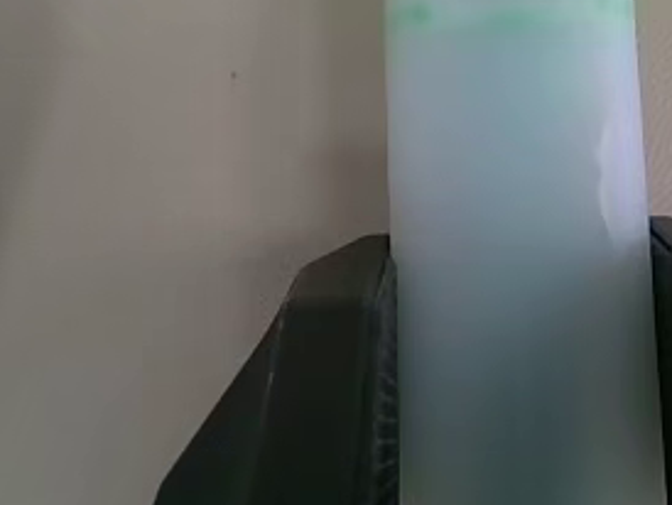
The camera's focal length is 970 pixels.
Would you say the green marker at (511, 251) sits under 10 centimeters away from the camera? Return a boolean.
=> True
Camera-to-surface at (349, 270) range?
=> 8 centimeters
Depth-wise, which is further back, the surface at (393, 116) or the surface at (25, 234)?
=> The surface at (25, 234)
